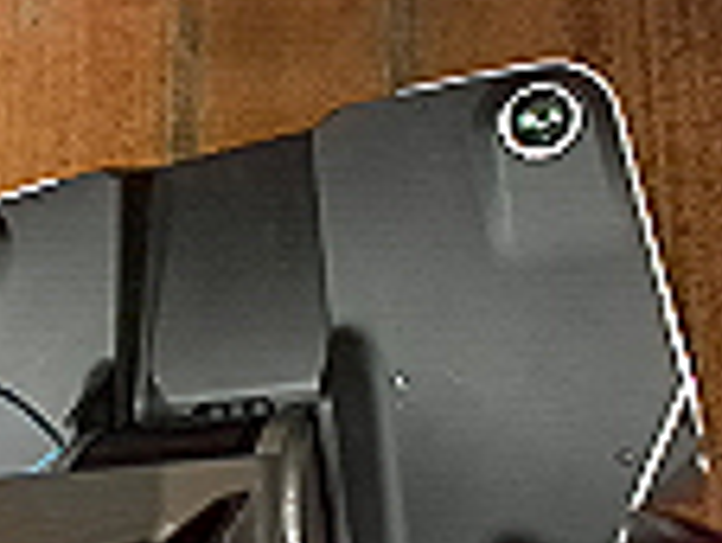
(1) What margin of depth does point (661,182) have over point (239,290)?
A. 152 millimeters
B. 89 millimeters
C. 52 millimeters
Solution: A.
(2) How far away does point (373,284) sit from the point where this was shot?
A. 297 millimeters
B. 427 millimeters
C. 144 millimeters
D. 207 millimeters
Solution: B.
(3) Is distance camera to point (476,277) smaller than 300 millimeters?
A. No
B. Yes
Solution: A.
